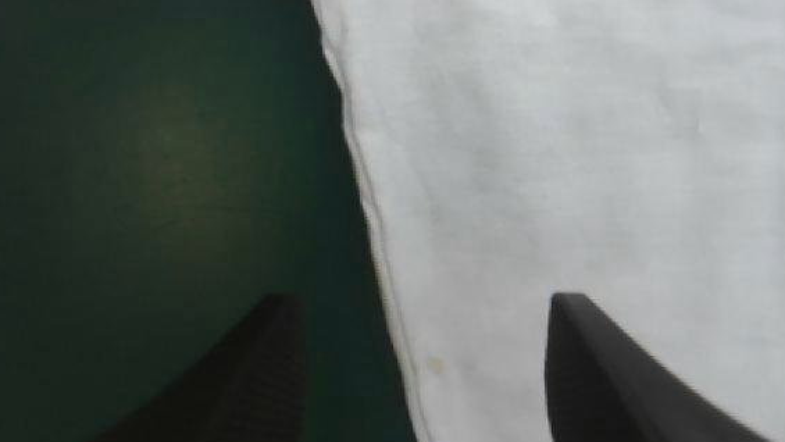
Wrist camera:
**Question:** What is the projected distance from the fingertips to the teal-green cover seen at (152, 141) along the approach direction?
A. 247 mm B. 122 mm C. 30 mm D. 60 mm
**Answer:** D. 60 mm

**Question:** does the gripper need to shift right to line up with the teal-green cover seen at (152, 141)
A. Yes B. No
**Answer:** B. No

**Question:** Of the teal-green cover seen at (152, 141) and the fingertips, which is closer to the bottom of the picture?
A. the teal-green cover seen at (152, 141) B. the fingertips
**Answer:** B. the fingertips

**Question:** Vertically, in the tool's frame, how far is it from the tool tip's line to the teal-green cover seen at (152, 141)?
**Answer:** up: 17 mm

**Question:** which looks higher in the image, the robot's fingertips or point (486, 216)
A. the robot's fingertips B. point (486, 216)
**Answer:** B. point (486, 216)

